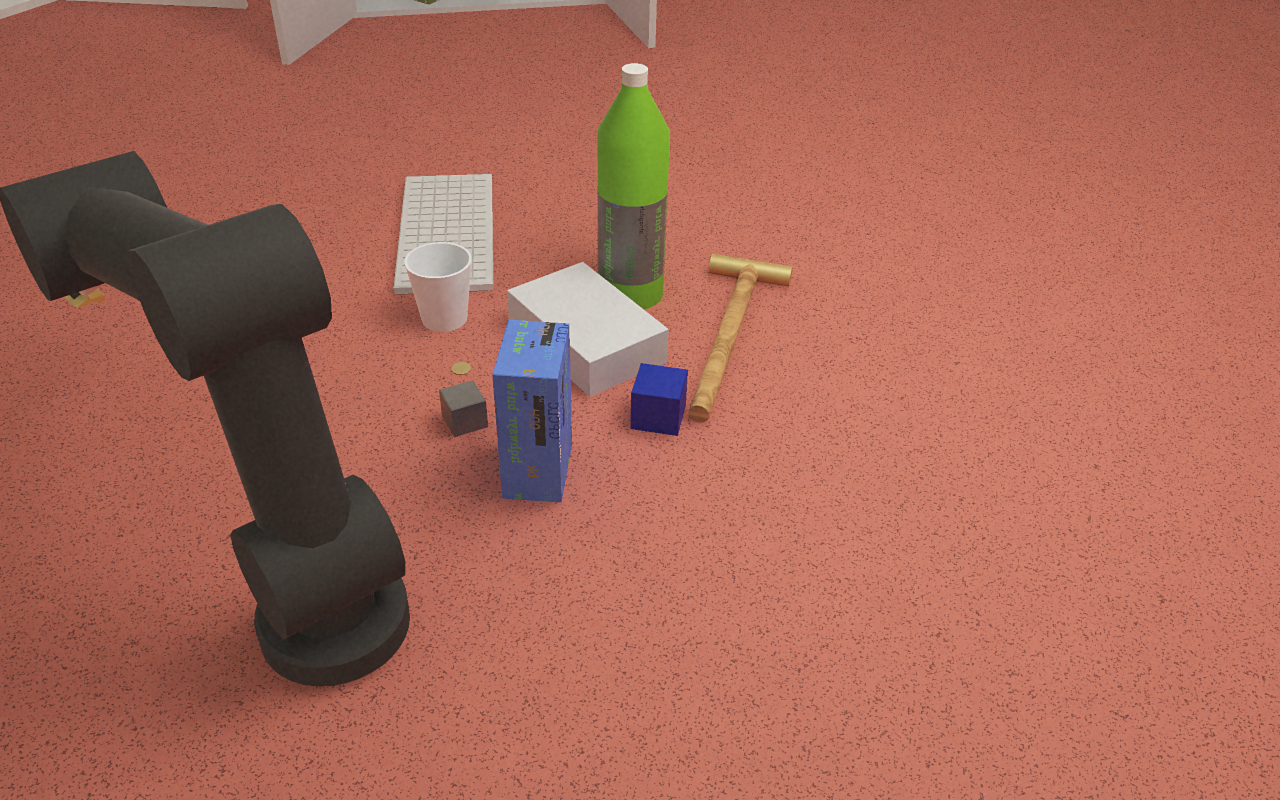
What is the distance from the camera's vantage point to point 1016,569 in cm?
111.6

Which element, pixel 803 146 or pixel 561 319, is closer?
pixel 561 319

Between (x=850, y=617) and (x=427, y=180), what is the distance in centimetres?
96.4

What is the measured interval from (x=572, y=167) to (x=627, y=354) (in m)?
0.55

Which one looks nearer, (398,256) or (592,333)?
(592,333)

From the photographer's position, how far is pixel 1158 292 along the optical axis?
150.9cm

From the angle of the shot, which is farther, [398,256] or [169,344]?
[398,256]

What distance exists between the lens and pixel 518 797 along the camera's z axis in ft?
2.99

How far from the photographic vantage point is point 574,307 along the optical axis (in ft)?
4.46

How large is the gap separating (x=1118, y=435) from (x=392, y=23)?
1.59 meters

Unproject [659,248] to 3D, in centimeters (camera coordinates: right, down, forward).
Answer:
(2.5, -19.2, 140.8)

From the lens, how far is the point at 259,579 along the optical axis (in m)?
0.93

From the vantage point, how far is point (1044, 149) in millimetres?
1830

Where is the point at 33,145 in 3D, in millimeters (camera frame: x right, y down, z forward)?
(-965, -405, 1763)

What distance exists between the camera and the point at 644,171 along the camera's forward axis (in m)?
1.32

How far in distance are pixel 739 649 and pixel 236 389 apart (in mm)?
502

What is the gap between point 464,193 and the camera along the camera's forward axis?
5.391ft
